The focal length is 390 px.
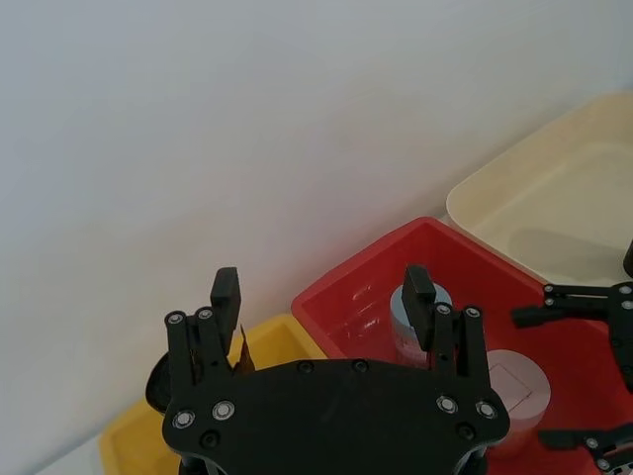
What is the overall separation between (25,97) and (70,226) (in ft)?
0.276

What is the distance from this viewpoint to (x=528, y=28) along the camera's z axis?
0.428 m

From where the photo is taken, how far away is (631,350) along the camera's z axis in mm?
201

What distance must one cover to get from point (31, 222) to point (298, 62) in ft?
0.713

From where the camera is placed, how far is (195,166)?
294 mm

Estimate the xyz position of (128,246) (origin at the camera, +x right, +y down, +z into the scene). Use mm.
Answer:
(-142, 6, 293)

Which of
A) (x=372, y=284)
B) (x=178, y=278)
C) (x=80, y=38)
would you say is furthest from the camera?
(x=372, y=284)

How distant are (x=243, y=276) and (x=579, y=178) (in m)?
0.460

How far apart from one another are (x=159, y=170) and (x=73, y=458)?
28.7cm

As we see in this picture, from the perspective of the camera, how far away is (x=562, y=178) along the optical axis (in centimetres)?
51.9

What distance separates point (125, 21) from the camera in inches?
8.98

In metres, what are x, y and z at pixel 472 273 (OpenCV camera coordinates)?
(0.153, 0.034, 0.378)

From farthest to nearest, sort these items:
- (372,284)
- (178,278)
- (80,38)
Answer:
(372,284) > (178,278) > (80,38)

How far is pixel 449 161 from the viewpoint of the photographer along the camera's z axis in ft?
1.519

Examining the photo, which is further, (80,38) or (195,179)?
(195,179)

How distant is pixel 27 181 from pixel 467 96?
1.352ft

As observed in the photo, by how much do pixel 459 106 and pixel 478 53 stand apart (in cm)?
5.4

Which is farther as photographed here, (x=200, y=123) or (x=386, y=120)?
(x=386, y=120)

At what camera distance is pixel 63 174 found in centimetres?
24.6

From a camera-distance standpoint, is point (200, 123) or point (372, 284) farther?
point (372, 284)

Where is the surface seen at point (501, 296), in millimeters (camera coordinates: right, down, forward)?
(172, 53, 357)

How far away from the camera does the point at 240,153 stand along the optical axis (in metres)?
0.310

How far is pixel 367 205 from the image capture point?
0.420 meters
